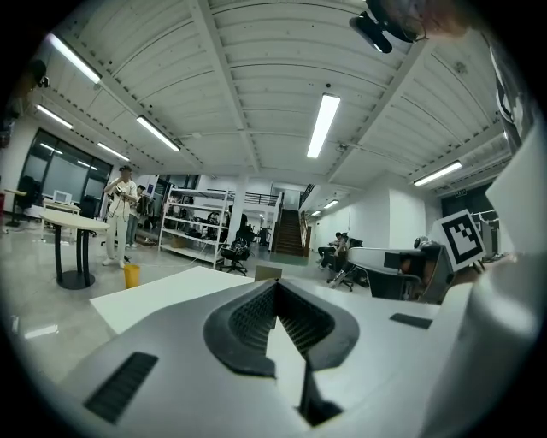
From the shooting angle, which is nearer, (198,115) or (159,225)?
(198,115)

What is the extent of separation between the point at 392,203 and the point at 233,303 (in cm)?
368.8

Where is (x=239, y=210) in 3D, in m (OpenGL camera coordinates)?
(-0.947, 0.196, -3.442)

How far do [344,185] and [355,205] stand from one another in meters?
0.961

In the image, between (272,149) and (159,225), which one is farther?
(159,225)

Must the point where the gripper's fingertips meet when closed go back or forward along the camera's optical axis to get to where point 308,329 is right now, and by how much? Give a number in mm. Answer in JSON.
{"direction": "back", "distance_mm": 34}

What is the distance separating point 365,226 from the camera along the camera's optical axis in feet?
10.716

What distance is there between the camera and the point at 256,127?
2.101 m

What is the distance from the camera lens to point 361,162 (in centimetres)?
250.5

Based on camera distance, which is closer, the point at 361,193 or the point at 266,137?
the point at 266,137

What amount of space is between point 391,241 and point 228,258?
11.808 feet

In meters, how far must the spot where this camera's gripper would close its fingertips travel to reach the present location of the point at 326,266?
3.689

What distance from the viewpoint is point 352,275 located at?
2.976m

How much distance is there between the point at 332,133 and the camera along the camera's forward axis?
6.450 feet

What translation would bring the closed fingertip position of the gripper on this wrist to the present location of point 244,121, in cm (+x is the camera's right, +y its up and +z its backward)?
(-52.7, 169.4, -176.1)

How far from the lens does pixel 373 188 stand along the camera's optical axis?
3052mm

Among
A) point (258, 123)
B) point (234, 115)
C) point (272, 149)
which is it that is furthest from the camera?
point (272, 149)

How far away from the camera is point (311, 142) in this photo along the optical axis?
5.868 ft

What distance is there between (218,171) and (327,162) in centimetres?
314.3

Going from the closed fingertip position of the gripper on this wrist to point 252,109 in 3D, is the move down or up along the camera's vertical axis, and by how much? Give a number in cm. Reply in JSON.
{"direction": "up", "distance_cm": 179.2}

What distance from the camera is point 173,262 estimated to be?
2.465m

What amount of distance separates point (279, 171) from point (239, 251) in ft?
7.883

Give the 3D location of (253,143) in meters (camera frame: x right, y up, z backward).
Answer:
(-0.460, 1.616, -2.575)

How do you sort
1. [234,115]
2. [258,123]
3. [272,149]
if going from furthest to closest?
1. [272,149]
2. [258,123]
3. [234,115]

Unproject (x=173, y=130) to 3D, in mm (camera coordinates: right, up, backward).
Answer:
(-2291, 1964, -2137)

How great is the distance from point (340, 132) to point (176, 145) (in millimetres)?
3300

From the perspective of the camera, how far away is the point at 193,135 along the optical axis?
200.5 cm
